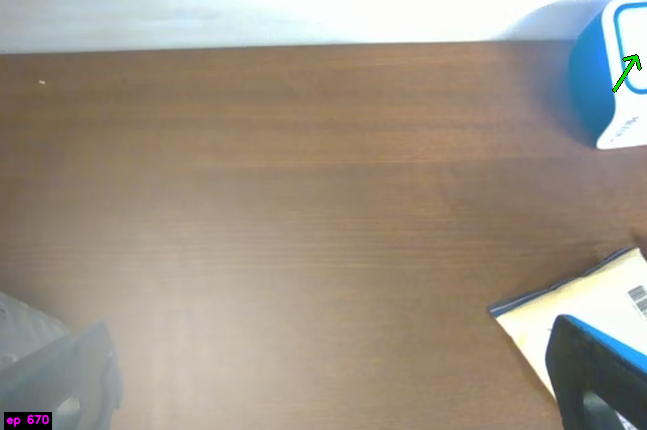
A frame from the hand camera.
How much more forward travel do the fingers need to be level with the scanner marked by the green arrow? 0.336 meters
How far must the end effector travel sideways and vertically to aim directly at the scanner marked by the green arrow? 0.273 meters to the right, 0.006 meters up
